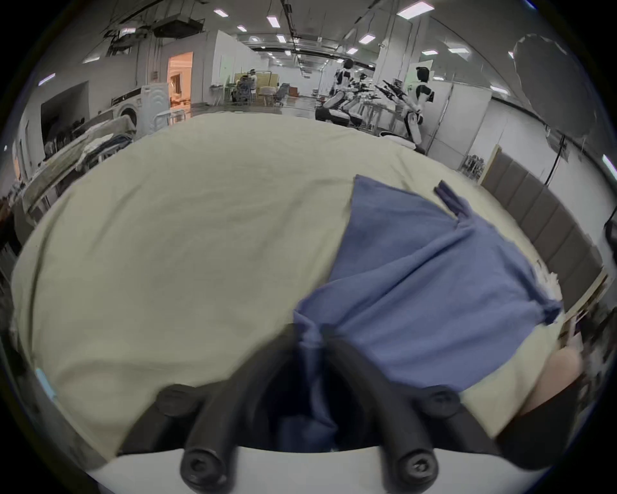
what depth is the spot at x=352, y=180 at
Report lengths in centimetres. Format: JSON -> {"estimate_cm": 29.0}
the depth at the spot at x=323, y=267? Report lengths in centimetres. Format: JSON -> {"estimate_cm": 15.3}
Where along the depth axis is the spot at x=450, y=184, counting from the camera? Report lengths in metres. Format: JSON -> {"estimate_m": 0.518}
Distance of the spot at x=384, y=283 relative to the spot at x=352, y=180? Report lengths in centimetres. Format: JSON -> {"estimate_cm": 20.0}
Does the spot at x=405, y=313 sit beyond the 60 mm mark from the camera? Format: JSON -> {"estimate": true}
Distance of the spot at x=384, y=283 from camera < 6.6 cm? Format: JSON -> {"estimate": false}
